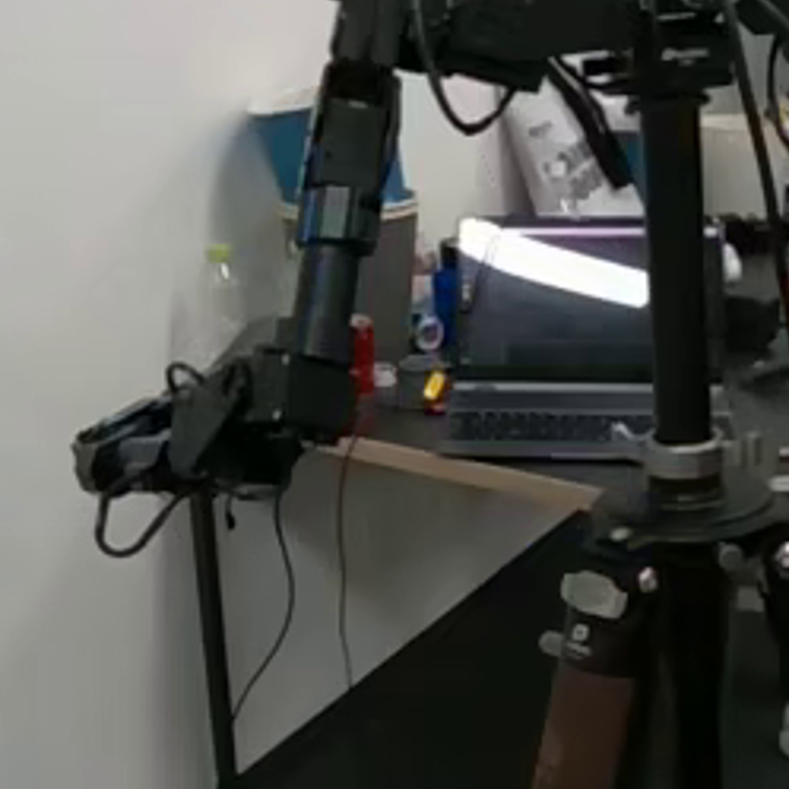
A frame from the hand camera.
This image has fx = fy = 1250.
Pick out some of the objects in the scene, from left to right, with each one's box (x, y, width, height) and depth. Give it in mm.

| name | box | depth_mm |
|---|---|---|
| clear plastic bottle | [203, 244, 44, 117] | 1768 |
| laptop | [444, 219, 209, 244] | 1677 |

